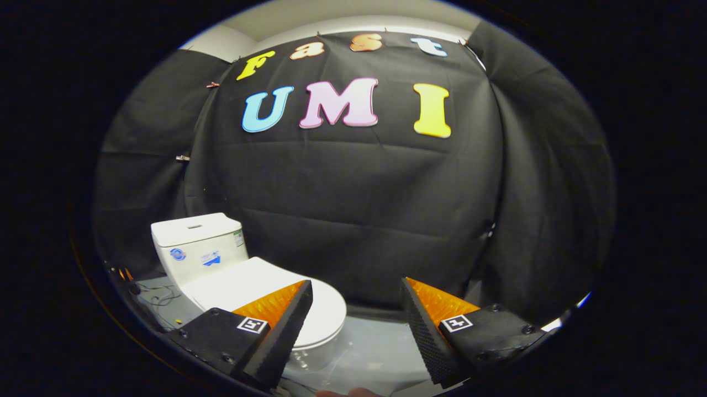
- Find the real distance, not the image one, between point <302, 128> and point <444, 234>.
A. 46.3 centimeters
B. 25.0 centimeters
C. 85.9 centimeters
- C
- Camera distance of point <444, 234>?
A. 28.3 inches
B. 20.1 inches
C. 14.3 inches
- A
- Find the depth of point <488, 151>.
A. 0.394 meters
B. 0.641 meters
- B
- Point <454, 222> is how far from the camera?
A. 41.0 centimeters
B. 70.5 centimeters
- B
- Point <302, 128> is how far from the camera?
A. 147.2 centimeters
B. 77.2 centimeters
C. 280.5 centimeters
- B
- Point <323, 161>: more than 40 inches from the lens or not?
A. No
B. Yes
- A
